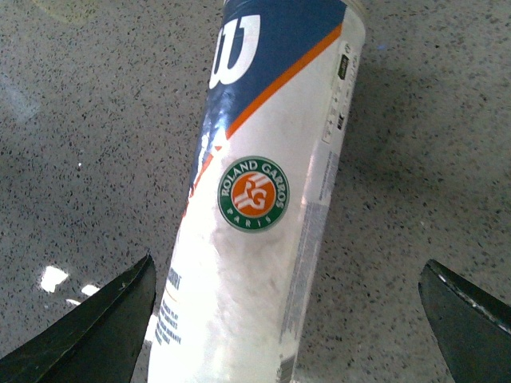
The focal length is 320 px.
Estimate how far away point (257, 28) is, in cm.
13.2
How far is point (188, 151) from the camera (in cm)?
21.9
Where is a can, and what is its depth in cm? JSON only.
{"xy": [286, 60], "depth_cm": 12.9}
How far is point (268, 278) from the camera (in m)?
0.129
